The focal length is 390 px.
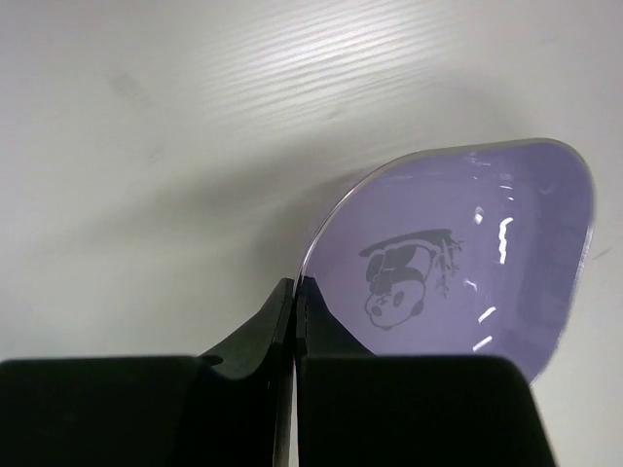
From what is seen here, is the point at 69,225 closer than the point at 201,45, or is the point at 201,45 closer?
the point at 201,45

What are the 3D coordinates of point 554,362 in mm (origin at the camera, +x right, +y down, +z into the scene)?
(145, 76, 228)

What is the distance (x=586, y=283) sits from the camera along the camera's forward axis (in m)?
0.21

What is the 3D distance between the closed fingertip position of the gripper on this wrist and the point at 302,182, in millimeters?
64

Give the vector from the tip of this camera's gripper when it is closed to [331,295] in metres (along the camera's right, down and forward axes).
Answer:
(0.014, 0.009, 0.038)

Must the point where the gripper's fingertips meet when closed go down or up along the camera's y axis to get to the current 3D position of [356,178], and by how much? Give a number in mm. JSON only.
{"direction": "up", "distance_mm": 48}

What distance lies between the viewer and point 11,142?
183 millimetres

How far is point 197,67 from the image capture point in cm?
17.7

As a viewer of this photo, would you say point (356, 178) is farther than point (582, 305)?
No

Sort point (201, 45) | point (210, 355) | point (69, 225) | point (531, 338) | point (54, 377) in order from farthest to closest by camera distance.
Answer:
point (531, 338) → point (69, 225) → point (201, 45) → point (210, 355) → point (54, 377)

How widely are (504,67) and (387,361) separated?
0.19 metres

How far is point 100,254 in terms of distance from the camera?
20.0cm

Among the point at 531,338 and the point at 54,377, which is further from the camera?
the point at 531,338

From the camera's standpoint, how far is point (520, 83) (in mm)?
184

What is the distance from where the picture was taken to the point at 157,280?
0.20 metres

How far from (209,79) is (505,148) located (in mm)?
143

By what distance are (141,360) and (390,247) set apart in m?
0.16

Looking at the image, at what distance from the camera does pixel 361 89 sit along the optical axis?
7.16 inches

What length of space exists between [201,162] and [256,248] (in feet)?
0.17

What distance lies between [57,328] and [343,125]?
0.19 m

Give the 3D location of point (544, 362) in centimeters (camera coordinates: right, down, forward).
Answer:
(13.5, 7.4, 22.2)

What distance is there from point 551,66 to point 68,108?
0.756 feet

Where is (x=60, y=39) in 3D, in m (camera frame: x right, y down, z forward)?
(-0.114, -0.089, 0.171)

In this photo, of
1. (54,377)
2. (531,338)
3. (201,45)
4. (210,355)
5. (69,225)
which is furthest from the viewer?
(531,338)

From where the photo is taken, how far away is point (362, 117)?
185mm

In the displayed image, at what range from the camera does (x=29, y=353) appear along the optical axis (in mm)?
215

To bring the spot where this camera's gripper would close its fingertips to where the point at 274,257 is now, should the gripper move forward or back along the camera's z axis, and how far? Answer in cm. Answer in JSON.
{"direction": "forward", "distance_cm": 5.4}
